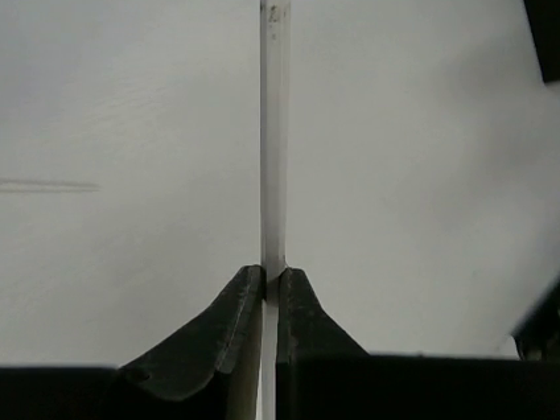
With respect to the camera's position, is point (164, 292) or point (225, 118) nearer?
point (164, 292)

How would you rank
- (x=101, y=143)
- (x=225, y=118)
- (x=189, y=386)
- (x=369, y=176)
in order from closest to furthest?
(x=189, y=386), (x=101, y=143), (x=225, y=118), (x=369, y=176)

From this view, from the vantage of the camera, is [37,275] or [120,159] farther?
[120,159]

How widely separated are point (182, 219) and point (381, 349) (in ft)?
0.691

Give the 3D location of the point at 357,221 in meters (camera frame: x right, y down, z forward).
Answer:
(0.061, 0.009, 0.408)

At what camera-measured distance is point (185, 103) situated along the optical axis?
0.320 metres

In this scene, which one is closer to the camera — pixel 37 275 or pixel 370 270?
pixel 37 275

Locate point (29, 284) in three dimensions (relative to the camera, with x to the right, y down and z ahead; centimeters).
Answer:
(-13.1, 3.9, 27.0)

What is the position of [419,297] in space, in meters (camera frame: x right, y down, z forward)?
(0.124, 0.078, 0.456)

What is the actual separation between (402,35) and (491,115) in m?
0.147

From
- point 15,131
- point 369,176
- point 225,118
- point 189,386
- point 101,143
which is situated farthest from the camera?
point 369,176

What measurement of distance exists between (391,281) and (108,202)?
0.807 feet

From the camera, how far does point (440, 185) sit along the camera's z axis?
0.470 meters

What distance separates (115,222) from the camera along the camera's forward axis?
0.971 feet

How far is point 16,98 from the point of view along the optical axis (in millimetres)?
265

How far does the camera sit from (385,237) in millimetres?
428

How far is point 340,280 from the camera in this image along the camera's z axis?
0.399m

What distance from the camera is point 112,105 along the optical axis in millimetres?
294

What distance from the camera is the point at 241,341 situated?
102 millimetres

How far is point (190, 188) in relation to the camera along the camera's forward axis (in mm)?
324

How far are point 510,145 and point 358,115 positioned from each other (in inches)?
8.82

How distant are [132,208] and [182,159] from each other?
0.144 feet

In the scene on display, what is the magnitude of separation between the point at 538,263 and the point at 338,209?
31.2 cm
